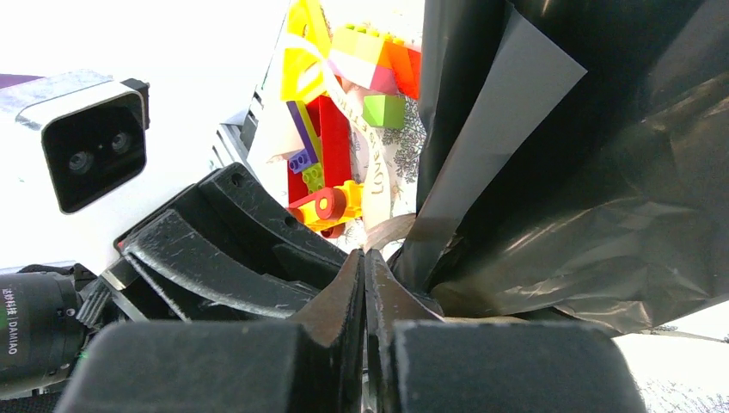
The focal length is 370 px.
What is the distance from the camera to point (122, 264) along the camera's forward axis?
144mm

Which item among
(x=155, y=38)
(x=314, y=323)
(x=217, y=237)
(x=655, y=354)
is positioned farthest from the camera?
(x=155, y=38)

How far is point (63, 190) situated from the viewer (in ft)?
0.45

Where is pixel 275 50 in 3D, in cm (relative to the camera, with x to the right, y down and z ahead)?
(-12.3, -21.3, 49.2)

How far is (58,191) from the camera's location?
13.6cm

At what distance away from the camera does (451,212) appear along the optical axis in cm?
14.4

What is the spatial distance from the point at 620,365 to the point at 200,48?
55.8 centimetres

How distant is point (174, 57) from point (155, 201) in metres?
0.39

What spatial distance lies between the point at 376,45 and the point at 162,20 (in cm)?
30.7

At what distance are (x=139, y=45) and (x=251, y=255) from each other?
0.41 m

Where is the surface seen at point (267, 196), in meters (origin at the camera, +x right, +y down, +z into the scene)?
(-0.049, -0.007, 0.180)

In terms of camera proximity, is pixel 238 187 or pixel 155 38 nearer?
pixel 238 187

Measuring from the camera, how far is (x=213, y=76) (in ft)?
1.70

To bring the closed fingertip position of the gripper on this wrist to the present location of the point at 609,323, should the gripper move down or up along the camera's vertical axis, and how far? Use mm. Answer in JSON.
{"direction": "down", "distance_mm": 39}

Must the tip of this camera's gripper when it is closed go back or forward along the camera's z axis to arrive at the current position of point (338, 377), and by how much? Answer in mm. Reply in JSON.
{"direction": "back", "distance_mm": 98}

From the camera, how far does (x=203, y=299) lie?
149 mm

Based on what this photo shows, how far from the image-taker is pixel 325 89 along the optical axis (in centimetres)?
34.1

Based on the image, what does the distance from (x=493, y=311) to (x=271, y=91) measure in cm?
41.3

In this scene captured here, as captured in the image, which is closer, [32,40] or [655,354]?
[655,354]

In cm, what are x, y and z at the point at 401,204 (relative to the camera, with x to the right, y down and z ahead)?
(2.9, -0.5, 31.6)

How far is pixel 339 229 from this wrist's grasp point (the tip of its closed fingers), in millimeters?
224

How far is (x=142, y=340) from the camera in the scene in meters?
0.03

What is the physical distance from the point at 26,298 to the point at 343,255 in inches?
5.69

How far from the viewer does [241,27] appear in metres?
0.49

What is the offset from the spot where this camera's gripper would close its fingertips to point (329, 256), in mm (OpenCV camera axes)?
(-17, 2, 19)

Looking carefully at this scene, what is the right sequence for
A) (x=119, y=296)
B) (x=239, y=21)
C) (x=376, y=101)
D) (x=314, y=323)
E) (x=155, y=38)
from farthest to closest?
(x=239, y=21), (x=155, y=38), (x=376, y=101), (x=119, y=296), (x=314, y=323)

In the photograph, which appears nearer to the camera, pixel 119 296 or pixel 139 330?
pixel 139 330
